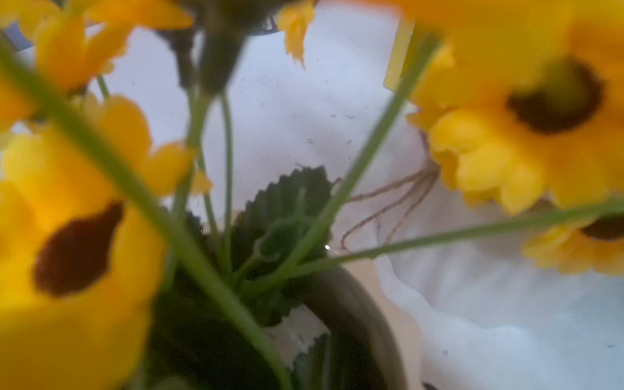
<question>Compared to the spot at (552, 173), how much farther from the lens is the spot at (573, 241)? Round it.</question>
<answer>The spot at (573, 241) sits deeper in the scene than the spot at (552, 173), by 3 centimetres.</answer>
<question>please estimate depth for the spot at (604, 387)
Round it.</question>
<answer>The distance from the camera to the spot at (604, 387) is 17 centimetres.</answer>
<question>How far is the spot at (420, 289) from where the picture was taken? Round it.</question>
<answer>The depth of the spot at (420, 289) is 18 centimetres.</answer>
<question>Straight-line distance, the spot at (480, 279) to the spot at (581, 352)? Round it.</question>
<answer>The 3D distance between the spot at (480, 279) and the spot at (581, 352) comes to 6 centimetres.</answer>
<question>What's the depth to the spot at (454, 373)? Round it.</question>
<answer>The distance between the camera and the spot at (454, 373) comes out to 17 centimetres.</answer>
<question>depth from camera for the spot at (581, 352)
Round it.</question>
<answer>Seen from the camera, the spot at (581, 352) lies at a depth of 18 centimetres.</answer>
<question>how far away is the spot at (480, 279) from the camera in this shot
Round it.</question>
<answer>In camera coordinates, the spot at (480, 279) has a depth of 16 centimetres.</answer>
